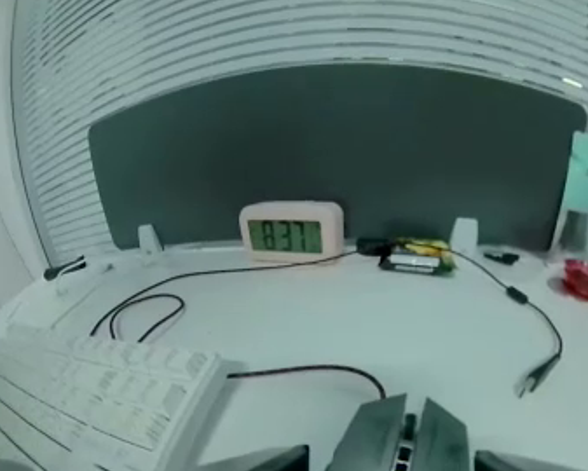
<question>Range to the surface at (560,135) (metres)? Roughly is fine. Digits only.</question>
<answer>0.25</answer>
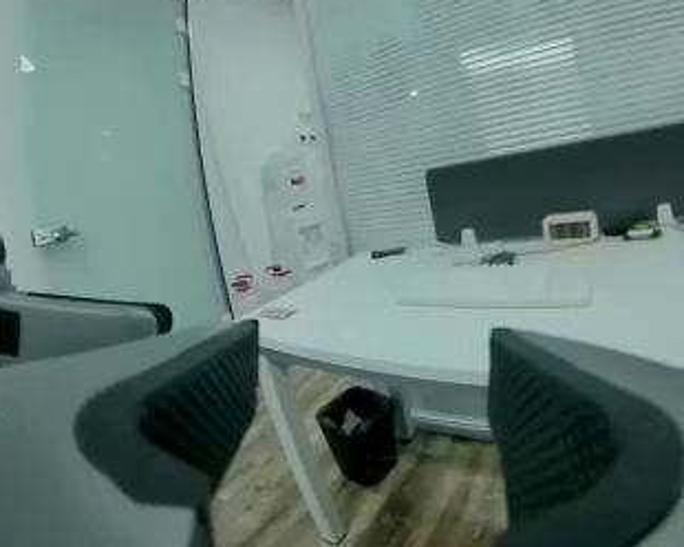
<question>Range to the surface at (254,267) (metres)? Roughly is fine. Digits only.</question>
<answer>2.30</answer>
